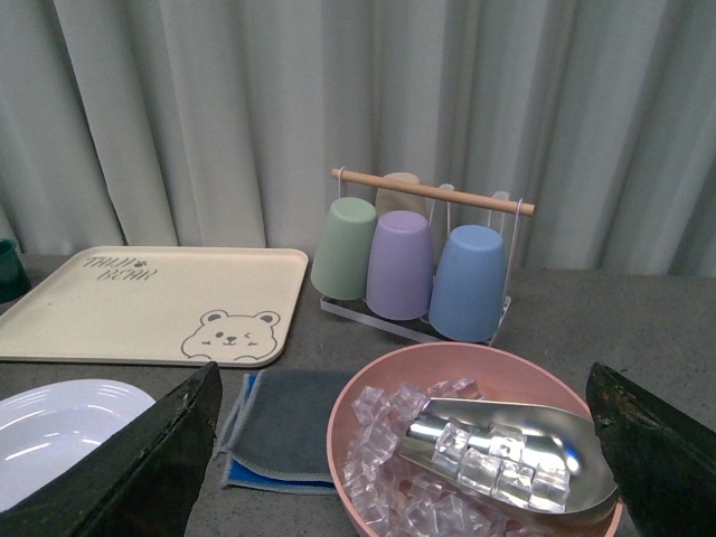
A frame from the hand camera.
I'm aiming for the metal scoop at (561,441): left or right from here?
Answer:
right
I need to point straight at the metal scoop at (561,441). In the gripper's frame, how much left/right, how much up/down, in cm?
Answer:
right by 13.2, down by 18.4
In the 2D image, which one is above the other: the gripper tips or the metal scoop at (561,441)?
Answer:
the gripper tips
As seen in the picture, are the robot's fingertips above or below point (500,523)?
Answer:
above
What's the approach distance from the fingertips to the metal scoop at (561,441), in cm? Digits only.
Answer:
13.2
